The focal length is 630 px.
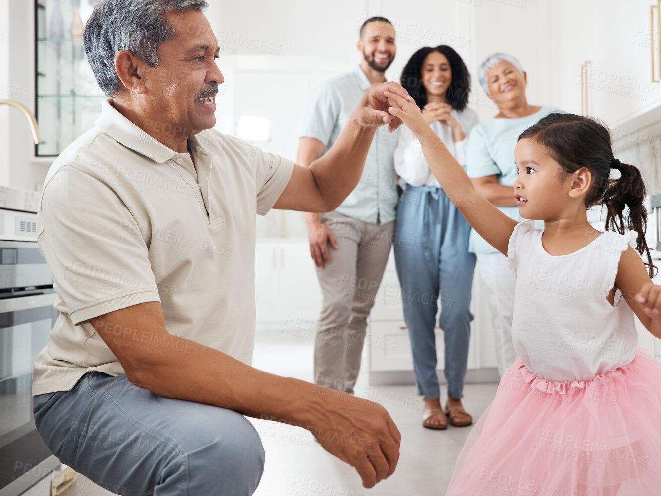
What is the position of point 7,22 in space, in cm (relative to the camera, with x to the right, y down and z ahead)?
(-151, -106, 304)

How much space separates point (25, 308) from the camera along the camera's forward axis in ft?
5.87

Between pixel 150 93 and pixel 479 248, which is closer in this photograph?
pixel 150 93

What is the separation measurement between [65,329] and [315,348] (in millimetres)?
1521

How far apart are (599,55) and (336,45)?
267 cm

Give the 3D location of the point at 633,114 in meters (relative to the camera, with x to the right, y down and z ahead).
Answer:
(1.29, -0.57, 2.62)

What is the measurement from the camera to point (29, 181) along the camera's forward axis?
3232 mm

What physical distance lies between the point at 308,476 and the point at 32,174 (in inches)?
85.3

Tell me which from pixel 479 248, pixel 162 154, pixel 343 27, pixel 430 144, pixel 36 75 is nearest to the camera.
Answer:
pixel 162 154

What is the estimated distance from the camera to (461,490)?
119cm

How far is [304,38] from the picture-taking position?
17.0 ft

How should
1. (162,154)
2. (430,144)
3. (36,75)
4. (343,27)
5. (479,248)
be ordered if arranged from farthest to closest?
(343,27), (36,75), (479,248), (430,144), (162,154)

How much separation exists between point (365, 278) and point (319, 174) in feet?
3.72

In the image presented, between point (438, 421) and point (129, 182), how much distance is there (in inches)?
72.0

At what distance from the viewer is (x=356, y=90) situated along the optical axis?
2.54m

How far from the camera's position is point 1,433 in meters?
1.68

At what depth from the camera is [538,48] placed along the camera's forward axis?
11.2 feet

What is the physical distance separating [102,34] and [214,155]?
29 cm

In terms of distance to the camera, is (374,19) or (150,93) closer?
(150,93)

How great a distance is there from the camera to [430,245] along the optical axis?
8.29 feet

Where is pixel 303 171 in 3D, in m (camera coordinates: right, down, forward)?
(-0.06, -0.18, 1.46)

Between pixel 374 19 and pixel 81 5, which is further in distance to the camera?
pixel 81 5

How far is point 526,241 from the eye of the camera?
138cm
